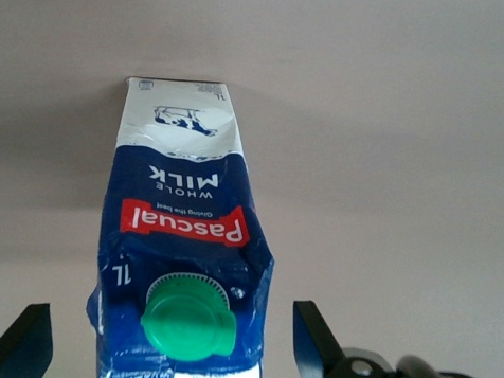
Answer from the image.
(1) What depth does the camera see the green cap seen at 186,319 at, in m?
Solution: 0.142 m.
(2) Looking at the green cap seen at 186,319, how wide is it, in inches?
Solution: 1.3 in
